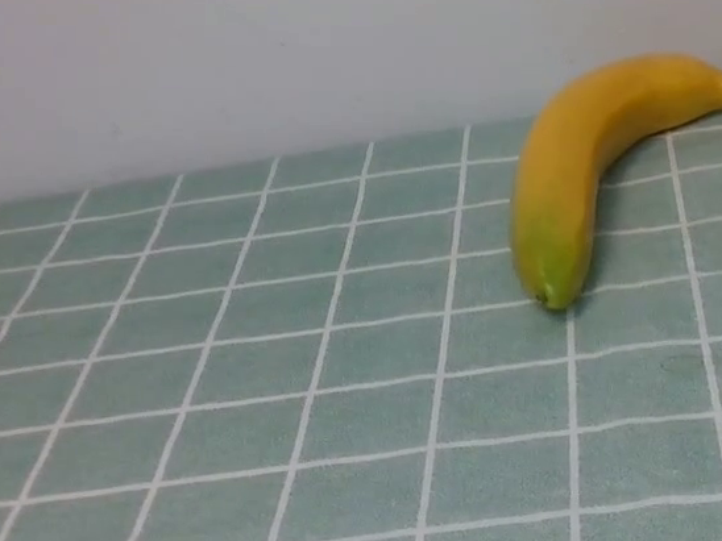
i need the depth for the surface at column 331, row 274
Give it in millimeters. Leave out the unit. 480
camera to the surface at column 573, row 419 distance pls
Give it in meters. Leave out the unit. 0.371
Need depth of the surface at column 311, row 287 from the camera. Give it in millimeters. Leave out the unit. 476
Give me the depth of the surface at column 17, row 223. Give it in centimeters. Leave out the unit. 58.0
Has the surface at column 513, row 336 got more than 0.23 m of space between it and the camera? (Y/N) Y.
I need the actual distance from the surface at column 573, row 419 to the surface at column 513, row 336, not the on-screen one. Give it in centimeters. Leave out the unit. 5.2
